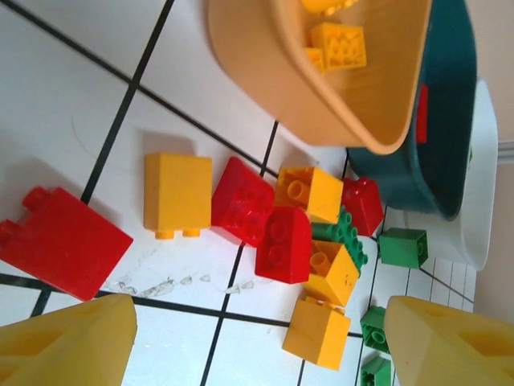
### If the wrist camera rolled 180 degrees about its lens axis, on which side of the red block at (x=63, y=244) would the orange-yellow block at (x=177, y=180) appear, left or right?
Left

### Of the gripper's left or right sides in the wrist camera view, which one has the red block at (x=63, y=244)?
Left

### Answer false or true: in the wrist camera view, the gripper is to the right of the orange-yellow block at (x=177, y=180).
True

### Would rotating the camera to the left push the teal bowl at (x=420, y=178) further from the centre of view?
Yes

